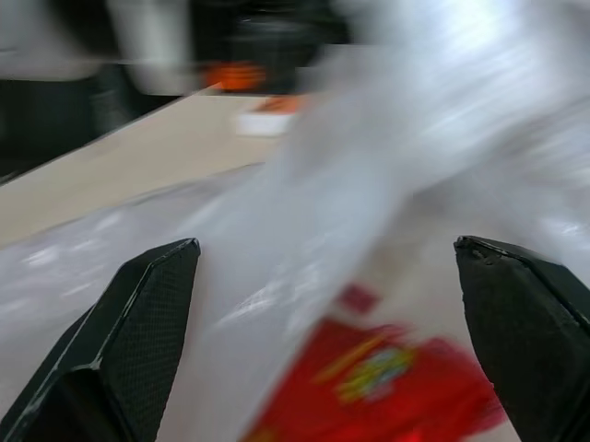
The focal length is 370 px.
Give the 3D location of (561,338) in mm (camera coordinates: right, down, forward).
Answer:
(46, 20, 60)

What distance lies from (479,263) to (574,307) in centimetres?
2.6

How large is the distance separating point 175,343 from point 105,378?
0.086ft

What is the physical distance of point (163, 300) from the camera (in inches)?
3.03

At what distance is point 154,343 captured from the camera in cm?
7.2

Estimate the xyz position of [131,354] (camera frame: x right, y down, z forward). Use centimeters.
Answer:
(-2.8, 2.4, 6.4)

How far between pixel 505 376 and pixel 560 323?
20 mm

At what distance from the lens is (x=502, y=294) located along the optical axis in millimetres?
77

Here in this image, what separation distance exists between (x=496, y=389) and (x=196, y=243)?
0.080m

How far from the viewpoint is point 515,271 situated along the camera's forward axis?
74 mm

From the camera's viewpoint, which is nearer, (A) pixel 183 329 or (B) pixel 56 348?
(B) pixel 56 348

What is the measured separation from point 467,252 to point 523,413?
1.50 inches

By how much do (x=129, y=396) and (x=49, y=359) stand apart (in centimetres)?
1.4

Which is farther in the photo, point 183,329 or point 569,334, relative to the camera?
point 183,329

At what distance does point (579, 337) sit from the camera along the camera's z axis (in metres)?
0.059

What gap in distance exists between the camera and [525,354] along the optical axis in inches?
2.71

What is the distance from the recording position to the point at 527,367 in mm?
68

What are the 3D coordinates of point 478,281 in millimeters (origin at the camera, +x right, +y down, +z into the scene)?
(46, 15, 87)

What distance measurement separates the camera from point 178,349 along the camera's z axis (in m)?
0.086

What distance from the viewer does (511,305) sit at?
74 mm
